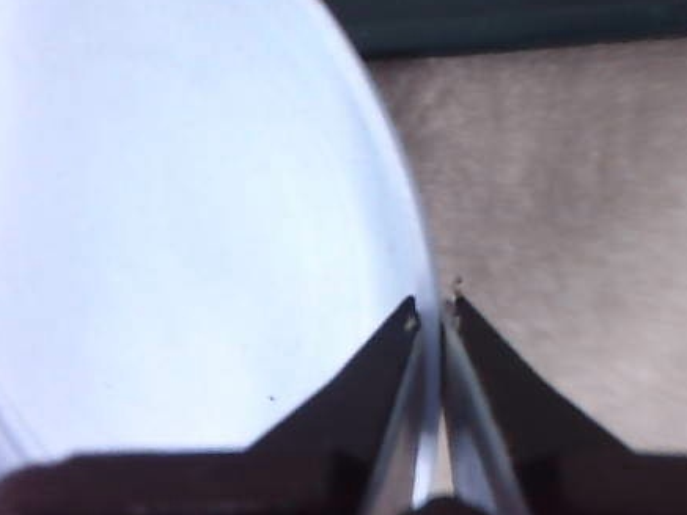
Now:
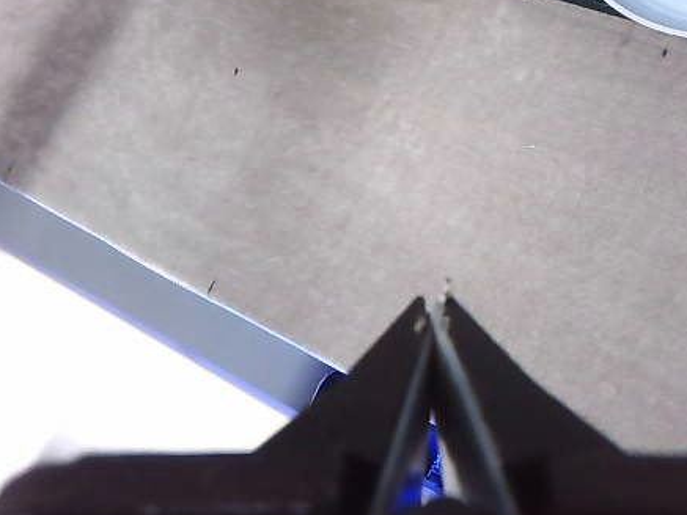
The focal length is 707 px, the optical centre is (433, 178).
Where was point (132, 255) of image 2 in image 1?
out of view
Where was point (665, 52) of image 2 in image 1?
hidden
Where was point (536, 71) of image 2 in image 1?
hidden
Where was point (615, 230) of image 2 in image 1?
hidden
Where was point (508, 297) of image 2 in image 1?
out of view
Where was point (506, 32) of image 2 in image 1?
hidden
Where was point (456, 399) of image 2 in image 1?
on the gripper
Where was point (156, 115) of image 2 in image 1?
out of view
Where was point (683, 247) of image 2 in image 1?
hidden
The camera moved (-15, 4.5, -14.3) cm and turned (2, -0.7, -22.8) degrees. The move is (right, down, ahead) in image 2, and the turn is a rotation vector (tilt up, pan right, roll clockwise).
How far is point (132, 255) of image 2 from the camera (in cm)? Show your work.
Same point in image 1: out of view, so can't triangulate
Depth ≈ 50.7 cm
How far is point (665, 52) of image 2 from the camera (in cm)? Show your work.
Same point in image 1: hidden, so can't triangulate
Depth ≈ 42.3 cm
